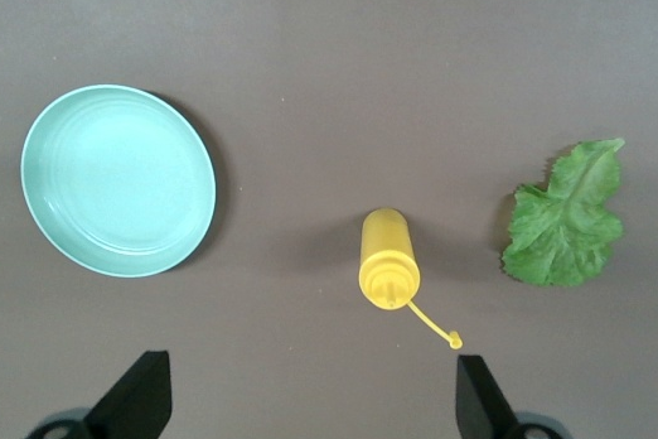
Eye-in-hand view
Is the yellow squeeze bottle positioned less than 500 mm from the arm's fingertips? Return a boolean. True
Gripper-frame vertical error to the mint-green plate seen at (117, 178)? Up by 29 mm.
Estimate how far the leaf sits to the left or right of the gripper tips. Right by 234 mm.
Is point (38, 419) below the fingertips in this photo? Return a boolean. True.
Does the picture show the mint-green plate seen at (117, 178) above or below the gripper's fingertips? Above.
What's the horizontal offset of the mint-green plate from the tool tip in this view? Left by 228 mm.
